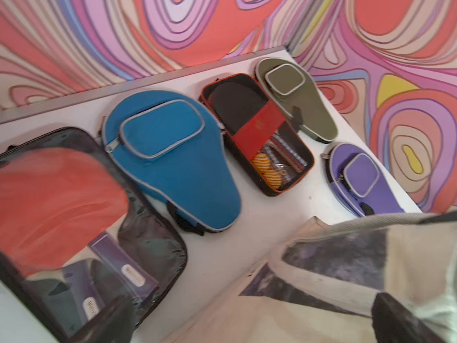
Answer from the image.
What's the camera's distance to the red-paddle pack?
12.7 inches.
How far is the blue case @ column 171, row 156 in front of your fingers, counting only the gripper's forward direction?
13.1 inches.
how far left or right do the fingers have to go to be in line with the red-paddle pack
Left: 10.0 inches.
how much to nudge the hand left or right for the blue case
Left: 5.4 inches.
